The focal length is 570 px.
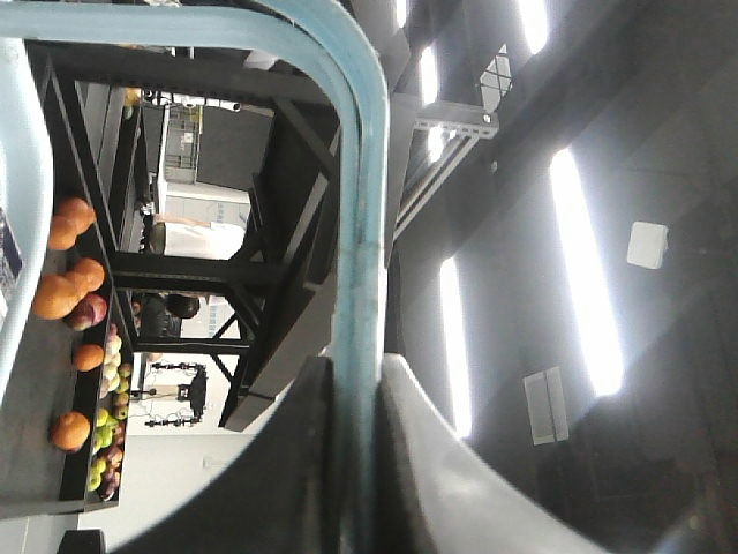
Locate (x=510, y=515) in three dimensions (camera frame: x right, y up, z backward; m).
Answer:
(0.018, -0.032, -0.069)

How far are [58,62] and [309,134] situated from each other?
1.517 ft

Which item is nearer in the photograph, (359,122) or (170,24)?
(359,122)

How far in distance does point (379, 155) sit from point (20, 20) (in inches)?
3.17

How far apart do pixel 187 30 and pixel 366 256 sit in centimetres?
7.3

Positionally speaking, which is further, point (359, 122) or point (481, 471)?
point (359, 122)

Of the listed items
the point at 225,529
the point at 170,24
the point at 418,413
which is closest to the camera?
the point at 225,529

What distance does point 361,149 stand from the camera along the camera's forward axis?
10.1cm

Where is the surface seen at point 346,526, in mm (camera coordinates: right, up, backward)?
(-2, -42, -87)

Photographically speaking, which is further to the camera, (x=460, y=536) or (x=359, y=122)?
(x=359, y=122)

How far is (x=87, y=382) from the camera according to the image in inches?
67.89

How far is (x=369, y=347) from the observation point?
99mm

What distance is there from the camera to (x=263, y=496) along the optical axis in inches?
2.71

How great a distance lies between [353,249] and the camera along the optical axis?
0.100m

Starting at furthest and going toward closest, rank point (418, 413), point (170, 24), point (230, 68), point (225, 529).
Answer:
point (230, 68)
point (170, 24)
point (418, 413)
point (225, 529)

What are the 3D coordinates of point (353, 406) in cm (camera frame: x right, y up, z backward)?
(-0.1, -2.6, -9.6)

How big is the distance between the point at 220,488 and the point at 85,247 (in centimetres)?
166.6

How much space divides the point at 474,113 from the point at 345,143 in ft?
3.849

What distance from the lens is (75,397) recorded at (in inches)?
66.75

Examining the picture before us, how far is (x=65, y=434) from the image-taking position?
1.452 m

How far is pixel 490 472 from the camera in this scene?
78 mm

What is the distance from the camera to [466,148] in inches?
49.94

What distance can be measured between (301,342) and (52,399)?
67.4 centimetres
